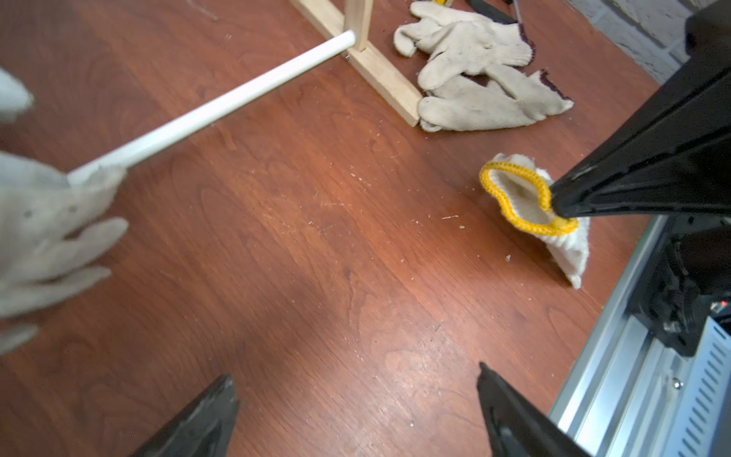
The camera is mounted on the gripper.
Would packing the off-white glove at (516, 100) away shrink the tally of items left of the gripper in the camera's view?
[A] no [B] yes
[A] no

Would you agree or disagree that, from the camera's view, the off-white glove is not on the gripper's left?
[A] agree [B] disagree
[A] agree

